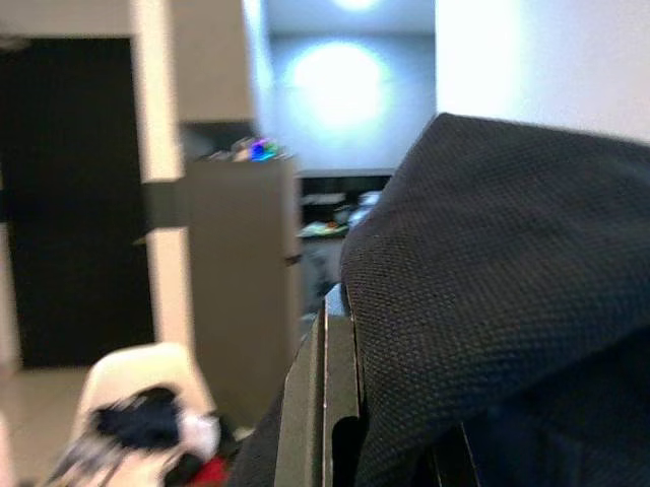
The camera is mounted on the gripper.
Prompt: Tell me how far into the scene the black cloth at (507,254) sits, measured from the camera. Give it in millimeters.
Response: 71 millimeters, roughly.

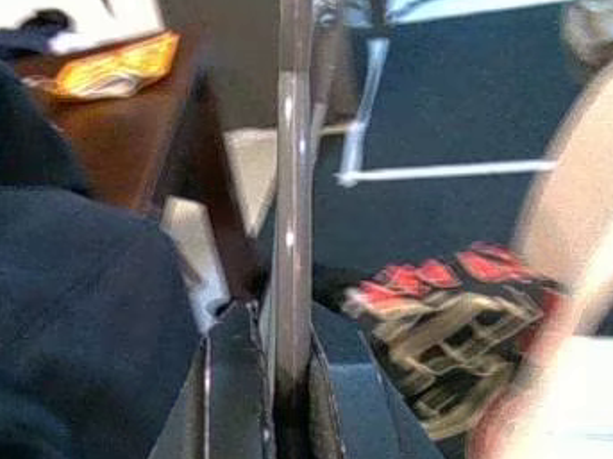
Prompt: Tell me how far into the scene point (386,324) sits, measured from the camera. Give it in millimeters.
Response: 447 millimeters, roughly.

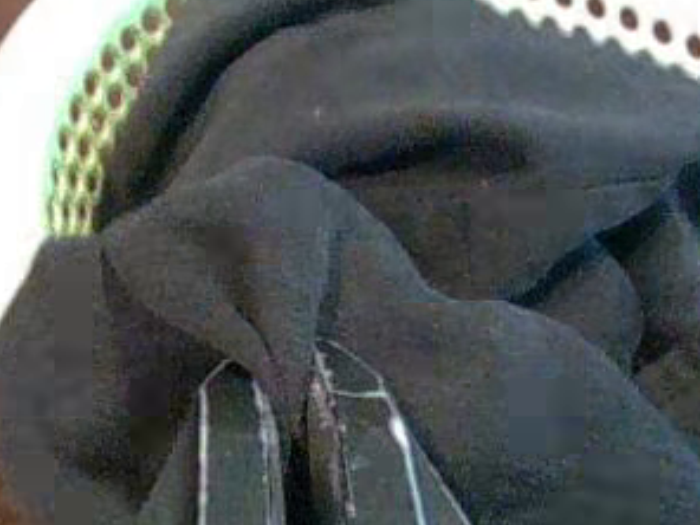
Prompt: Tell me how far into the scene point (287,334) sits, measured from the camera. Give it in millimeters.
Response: 96 millimeters, roughly.

